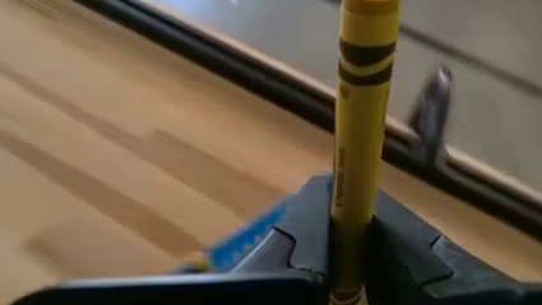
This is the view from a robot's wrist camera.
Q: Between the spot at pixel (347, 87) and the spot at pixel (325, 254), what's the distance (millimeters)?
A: 27 mm
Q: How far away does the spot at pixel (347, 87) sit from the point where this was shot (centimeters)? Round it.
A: 7 cm
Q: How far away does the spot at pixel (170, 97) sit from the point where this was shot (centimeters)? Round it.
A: 34 cm
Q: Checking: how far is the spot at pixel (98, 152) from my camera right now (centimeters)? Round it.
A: 31 cm
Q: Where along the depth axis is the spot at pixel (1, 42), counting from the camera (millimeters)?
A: 360 mm
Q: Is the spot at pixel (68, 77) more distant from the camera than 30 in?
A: no
